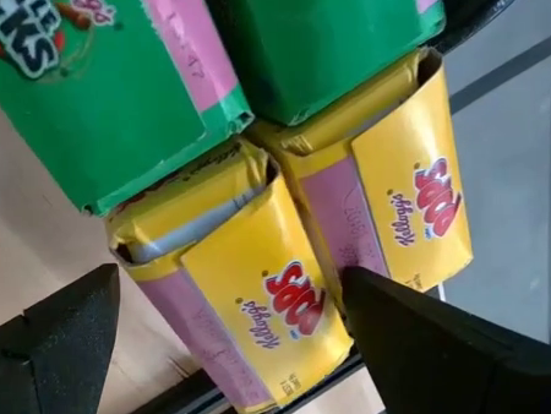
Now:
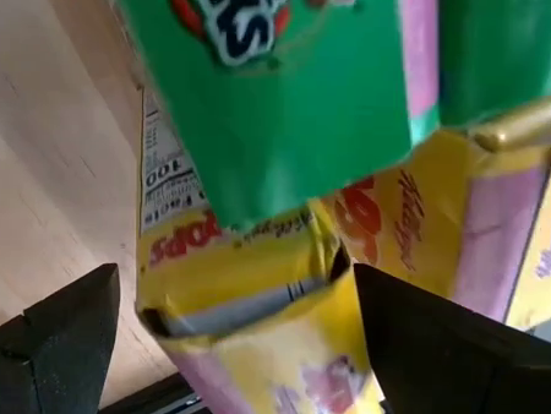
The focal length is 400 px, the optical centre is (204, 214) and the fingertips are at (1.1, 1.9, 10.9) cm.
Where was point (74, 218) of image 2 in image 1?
[39, 250]
